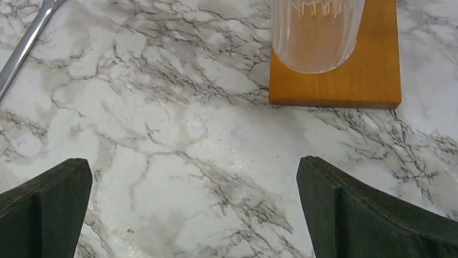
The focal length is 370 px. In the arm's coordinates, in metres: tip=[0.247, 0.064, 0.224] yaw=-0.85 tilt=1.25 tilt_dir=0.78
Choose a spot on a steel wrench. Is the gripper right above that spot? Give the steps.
Steel wrench: pixel (13, 60)
Where the gripper would land: (244, 221)
Offset right in the picture ~ -0.278 m
Offset up in the picture ~ 0.199 m
Picture right, in the arm's axes = (cos(yaw), sin(yaw)) = (cos(-0.85), sin(-0.85)) = (0.660, -0.751)
Picture up, in the arm's axes = (-sin(yaw), cos(yaw)) = (0.751, 0.660)
Move = offset right * picture right + offset up * picture up = -0.278 * (0.660, -0.751) + 0.199 * (0.751, 0.660) = (-0.034, 0.340) m
Target = tip + move = (0.247, 0.064) + (-0.034, 0.340) = (0.213, 0.404) m
Distance to move = sqrt((-0.034)**2 + 0.340**2) = 0.342 m
Lined up (within 0.02 m)? 0.342 >= 0.02, so no
